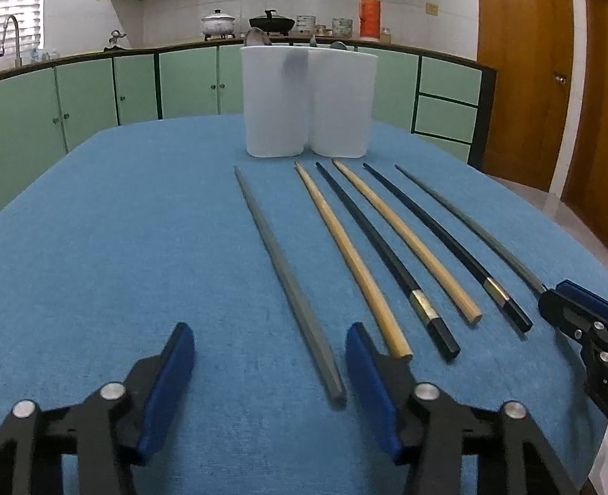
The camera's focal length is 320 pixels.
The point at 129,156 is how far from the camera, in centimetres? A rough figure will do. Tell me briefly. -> Measured from the camera, the point at 129,156 is 34 centimetres away.
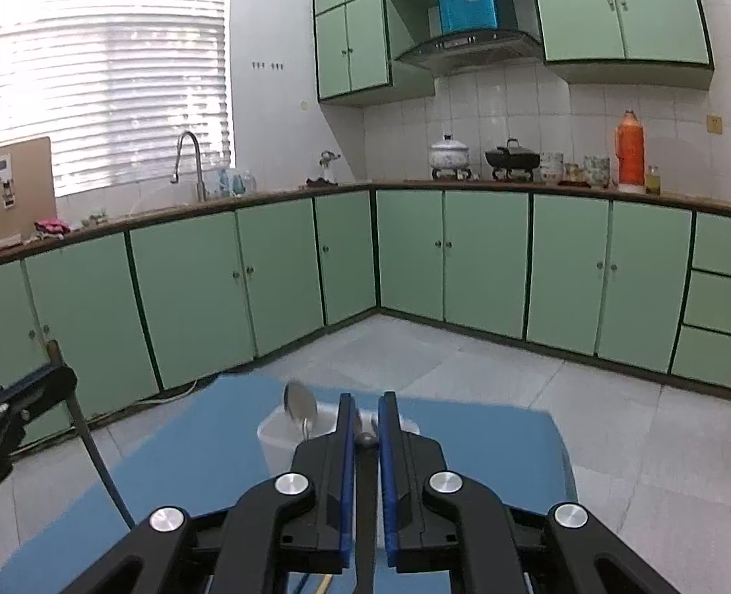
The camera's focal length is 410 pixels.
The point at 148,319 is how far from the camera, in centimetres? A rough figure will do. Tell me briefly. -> Measured from the camera, the point at 148,319 is 146 centimetres away.
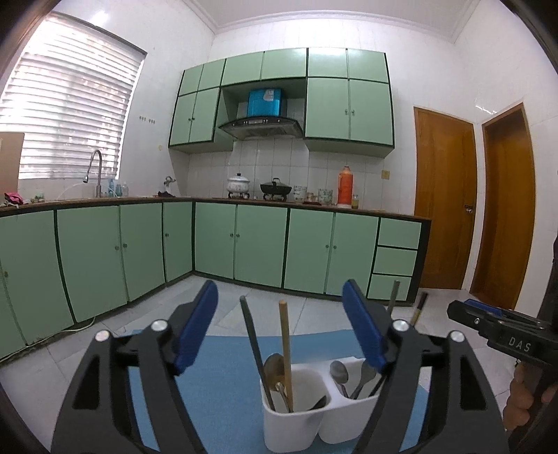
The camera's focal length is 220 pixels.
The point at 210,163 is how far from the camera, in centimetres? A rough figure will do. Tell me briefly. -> Measured from the camera, the point at 210,163 is 248 centimetres away.
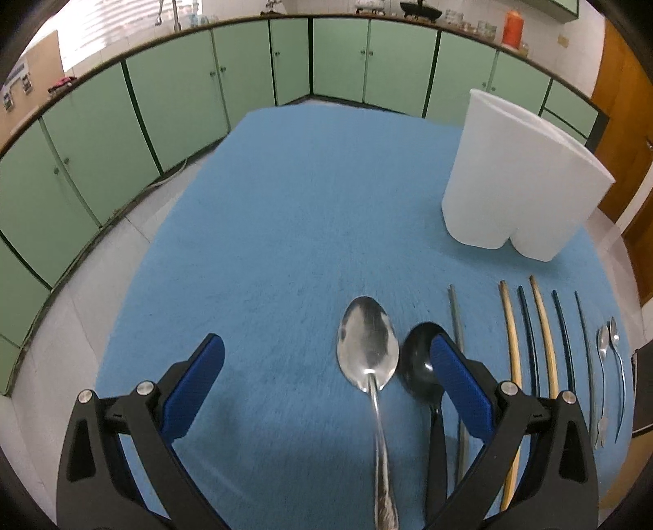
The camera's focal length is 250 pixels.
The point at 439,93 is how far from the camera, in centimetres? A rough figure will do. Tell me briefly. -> Measured from the camera, the point at 439,93 is 122 centimetres away.
